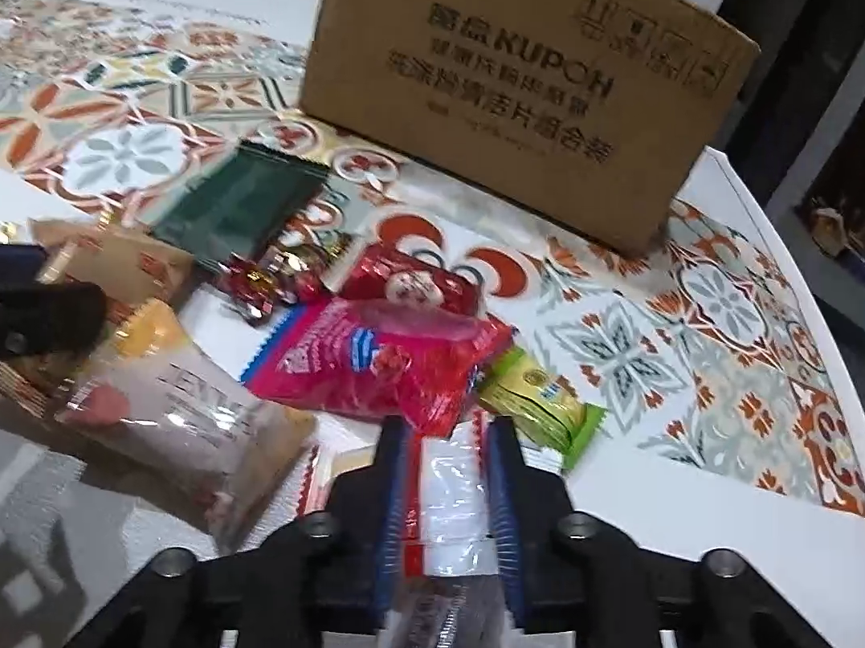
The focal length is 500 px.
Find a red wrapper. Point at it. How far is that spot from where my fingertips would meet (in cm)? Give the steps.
Where the fingertips would meet: at (451, 435), depth ≈ 12.9 cm
Red wrapper: at (370, 269), depth ≈ 18.5 cm
Ahead = object depth − fingertip depth = 18.5 − 12.9 = 5.6 cm
Right of the fingertips ≈ -3.0 cm
Down from the fingertips ≈ -4.8 cm
Straight-line distance = √(ahead² + right² + down²) = √(5.6² + (-3.0)² + (-4.8)²) = 8.0 cm
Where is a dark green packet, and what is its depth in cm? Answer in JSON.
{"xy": [241, 204], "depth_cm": 20.0}
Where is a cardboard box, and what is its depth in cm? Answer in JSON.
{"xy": [491, 51], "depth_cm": 23.4}
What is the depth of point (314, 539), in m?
0.072
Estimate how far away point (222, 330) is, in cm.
16.4
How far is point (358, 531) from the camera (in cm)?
7.8
